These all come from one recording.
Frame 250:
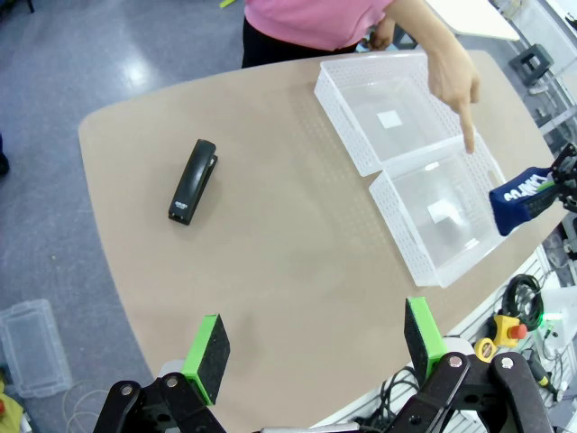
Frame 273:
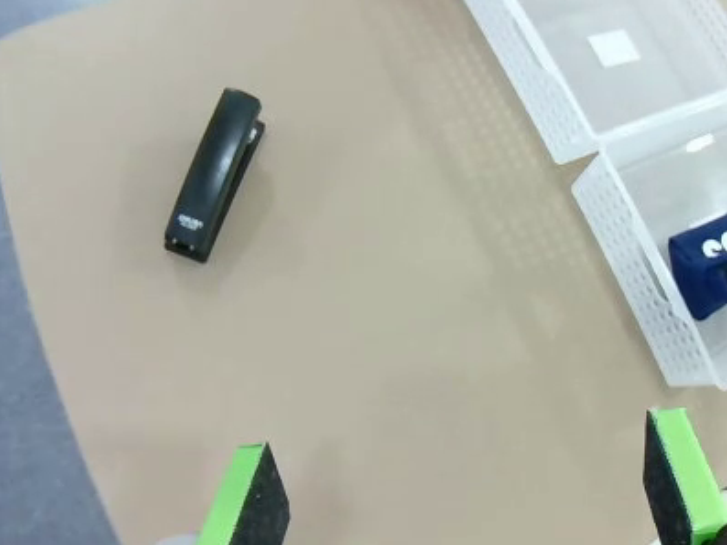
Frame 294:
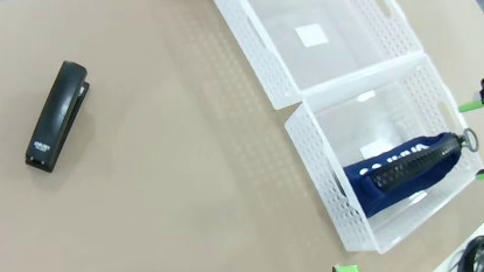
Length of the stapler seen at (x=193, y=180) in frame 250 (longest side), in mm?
120 mm
